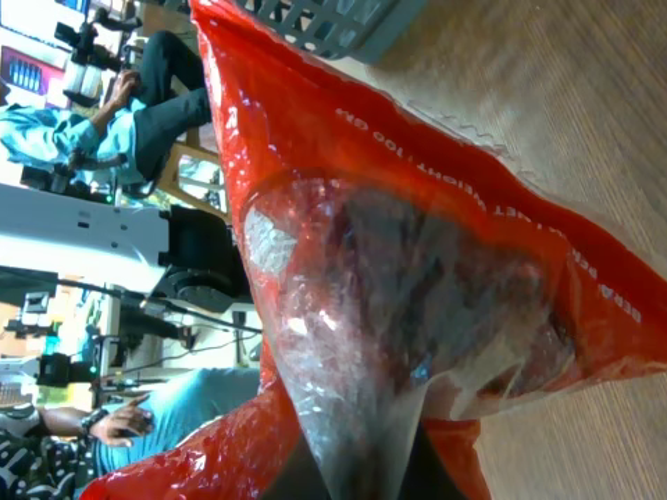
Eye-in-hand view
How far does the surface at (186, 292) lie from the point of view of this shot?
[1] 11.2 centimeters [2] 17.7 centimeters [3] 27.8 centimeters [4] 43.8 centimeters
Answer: 4
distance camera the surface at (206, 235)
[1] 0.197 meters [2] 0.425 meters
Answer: 2
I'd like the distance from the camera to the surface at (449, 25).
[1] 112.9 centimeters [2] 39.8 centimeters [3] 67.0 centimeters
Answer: 2
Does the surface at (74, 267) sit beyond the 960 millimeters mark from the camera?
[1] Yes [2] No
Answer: 2
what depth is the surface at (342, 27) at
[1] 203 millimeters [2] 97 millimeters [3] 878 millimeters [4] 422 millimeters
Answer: 4
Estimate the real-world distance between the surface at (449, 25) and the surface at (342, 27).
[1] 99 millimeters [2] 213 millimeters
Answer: 1
